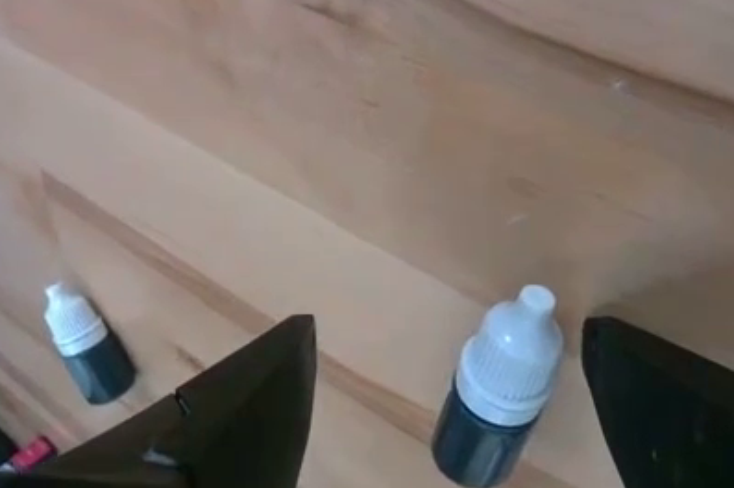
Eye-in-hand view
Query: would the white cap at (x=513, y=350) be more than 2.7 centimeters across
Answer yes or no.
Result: no
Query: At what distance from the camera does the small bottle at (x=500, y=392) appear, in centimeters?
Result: 10.8 centimeters
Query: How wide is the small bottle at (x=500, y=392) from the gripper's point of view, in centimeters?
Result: 1.7 centimeters
